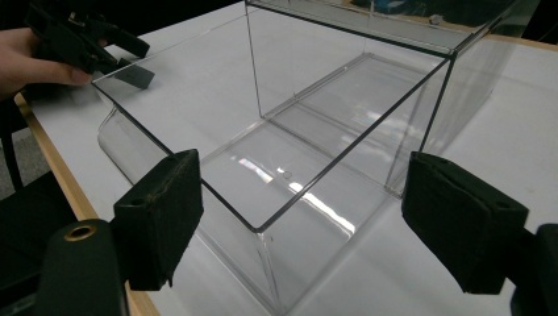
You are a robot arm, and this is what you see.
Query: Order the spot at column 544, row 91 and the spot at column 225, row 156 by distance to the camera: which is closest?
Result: spot at column 225, row 156
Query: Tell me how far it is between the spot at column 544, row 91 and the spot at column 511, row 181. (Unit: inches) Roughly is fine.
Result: 6
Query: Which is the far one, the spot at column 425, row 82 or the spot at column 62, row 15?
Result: spot at column 62, row 15
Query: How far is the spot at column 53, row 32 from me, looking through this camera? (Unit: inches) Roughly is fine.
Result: 11
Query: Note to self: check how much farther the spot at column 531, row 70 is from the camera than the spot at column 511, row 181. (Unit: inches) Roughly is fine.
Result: 4
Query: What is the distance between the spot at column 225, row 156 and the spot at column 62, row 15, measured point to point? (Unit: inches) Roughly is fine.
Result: 9
